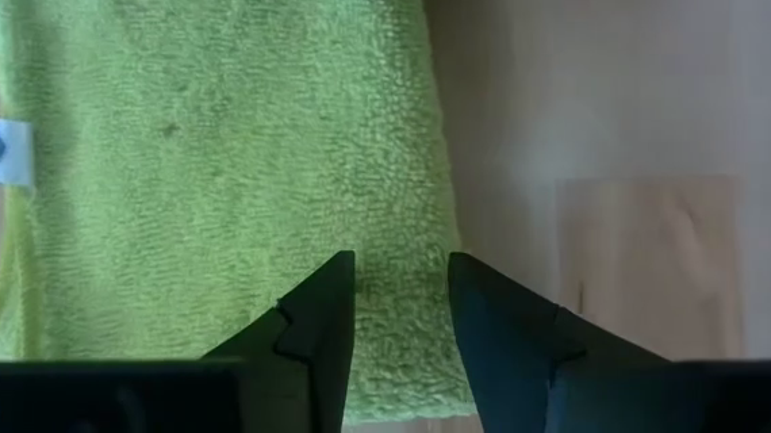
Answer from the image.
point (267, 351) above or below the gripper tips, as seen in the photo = below
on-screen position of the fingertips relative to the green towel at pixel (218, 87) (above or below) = below
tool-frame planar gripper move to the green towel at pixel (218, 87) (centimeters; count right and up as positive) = -5, 4
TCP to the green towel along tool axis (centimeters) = 4
